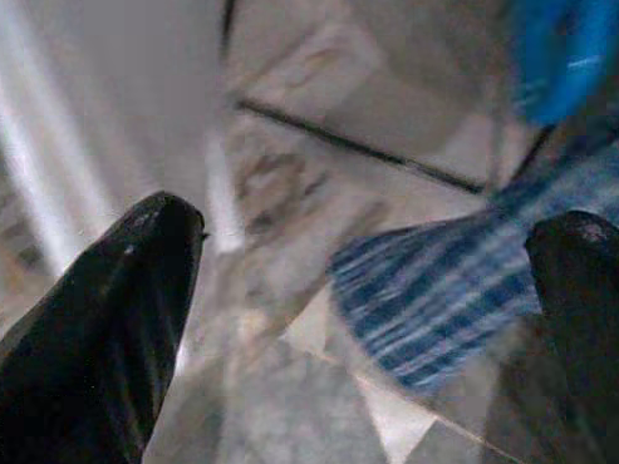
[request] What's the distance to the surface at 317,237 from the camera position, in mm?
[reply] About 812 mm from the camera.
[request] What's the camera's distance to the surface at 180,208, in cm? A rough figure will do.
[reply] About 9 cm from the camera.
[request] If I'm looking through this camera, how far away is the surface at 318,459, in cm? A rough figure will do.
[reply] About 68 cm.
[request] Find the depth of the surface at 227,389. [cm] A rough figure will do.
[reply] Somewhere near 70 cm.
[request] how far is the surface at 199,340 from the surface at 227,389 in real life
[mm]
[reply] 78 mm or so.
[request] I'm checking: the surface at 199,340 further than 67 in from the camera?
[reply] No.
